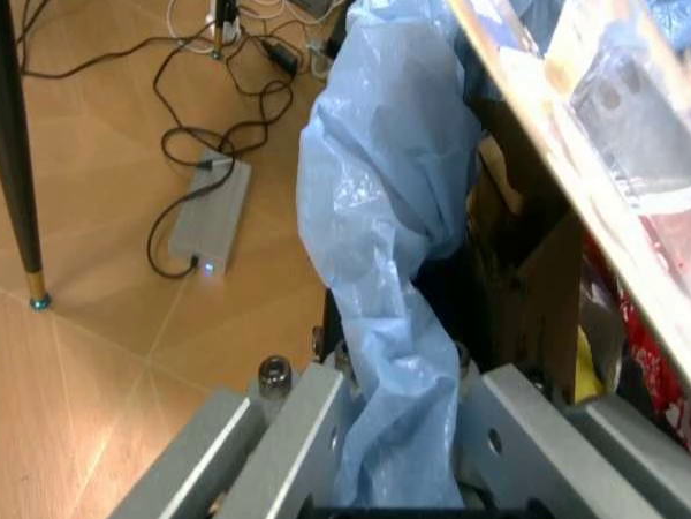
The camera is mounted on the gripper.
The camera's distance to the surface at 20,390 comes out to 693 millimetres.
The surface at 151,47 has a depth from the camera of 1149 millimetres.
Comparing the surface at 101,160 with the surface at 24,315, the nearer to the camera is the surface at 24,315.
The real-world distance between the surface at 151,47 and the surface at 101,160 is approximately 369 millimetres.
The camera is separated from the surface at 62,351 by 741 millimetres.
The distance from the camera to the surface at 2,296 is 746 millimetres.
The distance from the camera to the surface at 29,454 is 661 millimetres.
